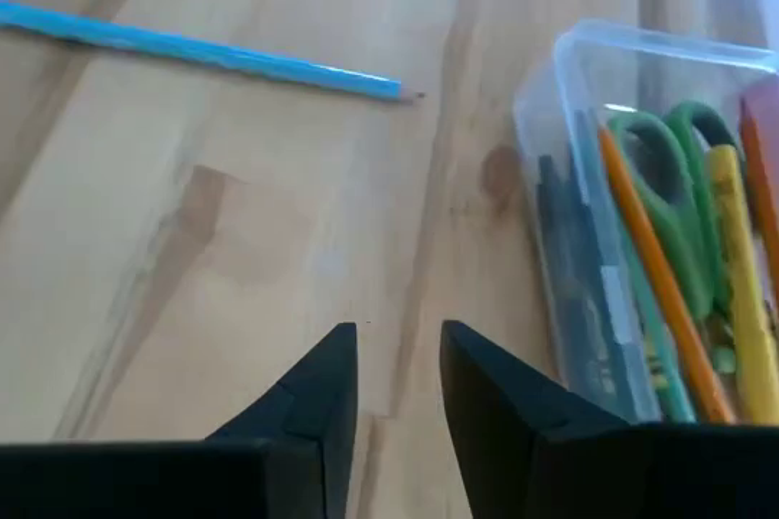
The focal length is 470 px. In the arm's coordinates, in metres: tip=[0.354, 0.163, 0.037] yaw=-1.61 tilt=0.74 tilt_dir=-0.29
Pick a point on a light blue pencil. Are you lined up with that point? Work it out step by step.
Light blue pencil: pixel (52, 23)
Where the gripper would land, going straight down: (352, 369)
Error right in the image ≈ -0.106 m
Error up in the image ≈ 0.109 m
Image right, in the arm's axes = (cos(yaw), sin(yaw)) = (cos(-1.61), sin(-1.61)) = (-0.039, -0.999)
Image up, in the arm's axes = (-sin(yaw), cos(yaw)) = (0.999, -0.039)
Move = error right · image right + error up · image up = -0.106 · (-0.039, -0.999) + 0.109 · (0.999, -0.039) = (0.113, 0.102) m
Target = tip + move = (0.354, 0.163) + (0.113, 0.102) = (0.467, 0.265) m
Distance to move = √(0.113² + 0.102²) = 0.152 m
Lined up (within 0.02 m)? 0.152 ≥ 0.02, so no
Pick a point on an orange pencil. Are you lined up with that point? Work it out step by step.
Orange pencil: pixel (694, 359)
Where the gripper would land, going straight down: (352, 369)
Error right in the image ≈ 0.131 m
Error up in the image ≈ 0.006 m
Image right, in the arm's axes = (cos(yaw), sin(yaw)) = (cos(-1.61), sin(-1.61)) = (-0.039, -0.999)
Image up, in the arm's axes = (-sin(yaw), cos(yaw)) = (0.999, -0.039)
Move = error right · image right + error up · image up = 0.131 · (-0.039, -0.999) + 0.006 · (0.999, -0.039) = (0.001, -0.131) m
Target = tip + move = (0.354, 0.163) + (0.001, -0.131) = (0.355, 0.032) m
Distance to move = √(0.001² + (-0.131)²) = 0.131 m
Lined up (within 0.02 m)? 0.131 ≥ 0.02, so no
